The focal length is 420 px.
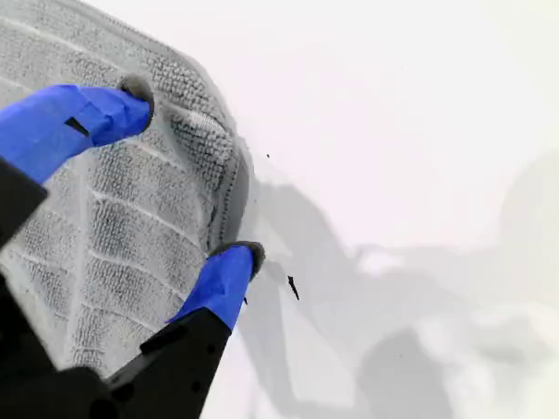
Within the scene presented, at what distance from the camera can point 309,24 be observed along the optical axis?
0.137m

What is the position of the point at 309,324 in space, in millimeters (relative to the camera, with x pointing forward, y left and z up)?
(156, -11, -43)

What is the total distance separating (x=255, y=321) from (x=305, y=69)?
96mm

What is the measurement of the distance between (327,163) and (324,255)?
0.033 meters

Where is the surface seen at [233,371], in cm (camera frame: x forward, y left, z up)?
(17.1, 1.9, -6.6)

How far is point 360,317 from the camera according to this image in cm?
14.9

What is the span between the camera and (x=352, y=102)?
0.449ft

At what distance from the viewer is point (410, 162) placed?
134 millimetres

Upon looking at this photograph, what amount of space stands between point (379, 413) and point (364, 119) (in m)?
0.106

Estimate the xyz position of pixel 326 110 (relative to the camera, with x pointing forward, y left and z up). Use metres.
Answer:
(0.140, -0.016, 0.033)

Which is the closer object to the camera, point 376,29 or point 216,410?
point 376,29

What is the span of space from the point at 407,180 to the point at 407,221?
1.3cm

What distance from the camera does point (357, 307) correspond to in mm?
149

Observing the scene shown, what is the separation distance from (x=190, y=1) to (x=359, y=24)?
0.204 ft

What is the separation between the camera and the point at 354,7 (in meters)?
0.131

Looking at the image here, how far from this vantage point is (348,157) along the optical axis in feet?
0.461

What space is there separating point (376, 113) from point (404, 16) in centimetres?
3.0

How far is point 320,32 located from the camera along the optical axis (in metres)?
0.136

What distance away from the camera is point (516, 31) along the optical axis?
117 mm
